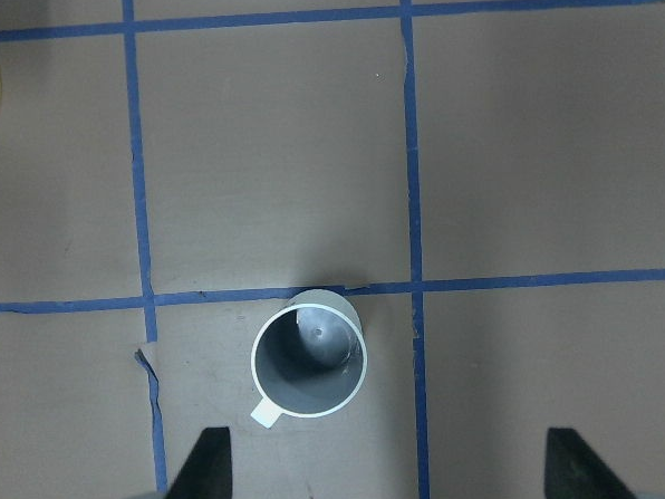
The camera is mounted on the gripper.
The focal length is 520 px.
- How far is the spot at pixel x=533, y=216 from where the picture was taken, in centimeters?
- Roughly 44.9 cm
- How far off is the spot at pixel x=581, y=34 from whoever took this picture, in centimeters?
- Roughly 43.7 cm
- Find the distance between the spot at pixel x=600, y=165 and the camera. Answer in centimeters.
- Roughly 44.4 cm
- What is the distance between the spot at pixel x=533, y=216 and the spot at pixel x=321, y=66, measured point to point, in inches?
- Roughly 8.9 in
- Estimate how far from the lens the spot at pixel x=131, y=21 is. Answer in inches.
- Roughly 17.7 in
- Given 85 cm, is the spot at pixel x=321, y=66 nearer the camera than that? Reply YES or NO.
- YES
